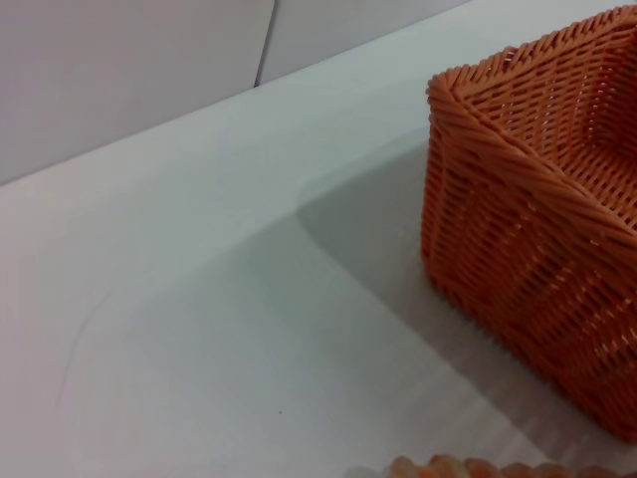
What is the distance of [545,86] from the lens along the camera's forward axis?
34.4 cm

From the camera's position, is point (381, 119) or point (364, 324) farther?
point (381, 119)

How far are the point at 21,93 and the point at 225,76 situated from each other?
0.427 feet

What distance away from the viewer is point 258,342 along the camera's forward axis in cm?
25.4

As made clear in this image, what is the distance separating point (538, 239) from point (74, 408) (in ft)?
0.590

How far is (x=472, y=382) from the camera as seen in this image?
26.9cm

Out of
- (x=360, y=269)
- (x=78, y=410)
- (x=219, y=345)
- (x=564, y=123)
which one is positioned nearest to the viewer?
(x=78, y=410)

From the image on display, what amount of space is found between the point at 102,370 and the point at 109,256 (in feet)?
0.188

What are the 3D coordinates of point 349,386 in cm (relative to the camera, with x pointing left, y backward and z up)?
(-1.6, -25.1, -6.0)

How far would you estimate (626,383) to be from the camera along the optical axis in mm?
239

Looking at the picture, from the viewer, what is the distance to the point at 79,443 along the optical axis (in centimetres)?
20.6

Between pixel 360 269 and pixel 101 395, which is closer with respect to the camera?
pixel 101 395

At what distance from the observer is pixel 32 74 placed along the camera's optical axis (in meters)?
0.252

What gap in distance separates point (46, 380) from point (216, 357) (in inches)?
2.43

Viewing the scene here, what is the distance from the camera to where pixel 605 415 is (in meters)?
0.262

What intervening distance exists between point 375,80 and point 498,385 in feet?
0.822

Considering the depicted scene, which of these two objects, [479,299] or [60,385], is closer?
[60,385]

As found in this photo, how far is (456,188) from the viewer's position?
0.251 metres

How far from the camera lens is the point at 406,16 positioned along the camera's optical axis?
507mm

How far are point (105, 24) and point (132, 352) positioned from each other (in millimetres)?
142

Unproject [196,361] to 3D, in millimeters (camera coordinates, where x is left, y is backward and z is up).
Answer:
(45, -239, -47)

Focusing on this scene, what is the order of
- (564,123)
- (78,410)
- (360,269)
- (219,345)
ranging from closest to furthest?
(78,410) < (219,345) < (360,269) < (564,123)

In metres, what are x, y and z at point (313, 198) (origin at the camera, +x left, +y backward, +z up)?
(-0.001, -0.328, 0.023)
